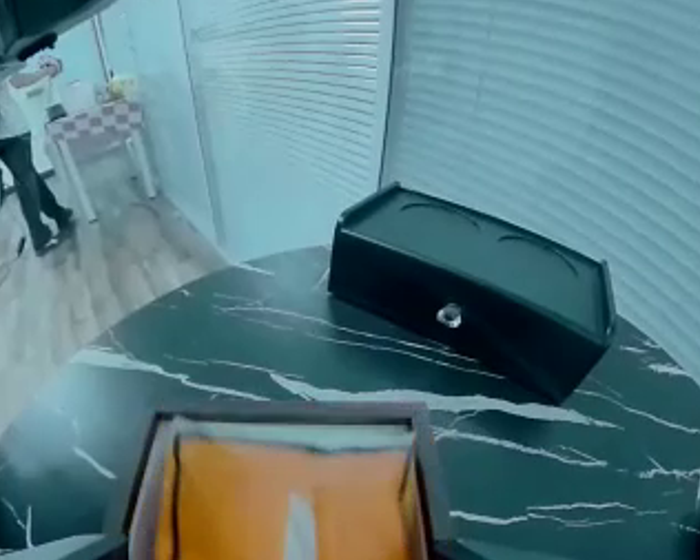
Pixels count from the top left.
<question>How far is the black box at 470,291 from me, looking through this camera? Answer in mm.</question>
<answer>281 millimetres.</answer>
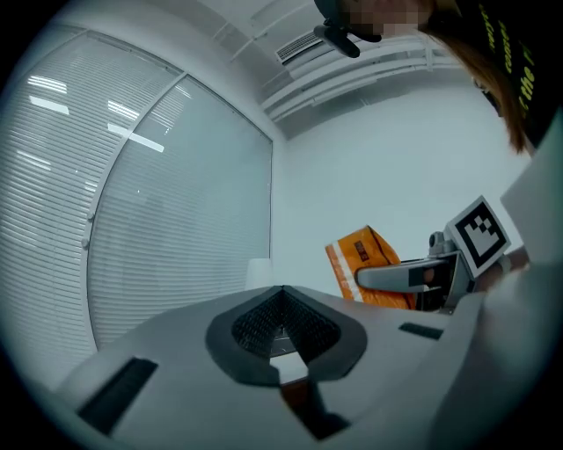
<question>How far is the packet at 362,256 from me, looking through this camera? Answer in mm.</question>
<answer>173 millimetres.</answer>
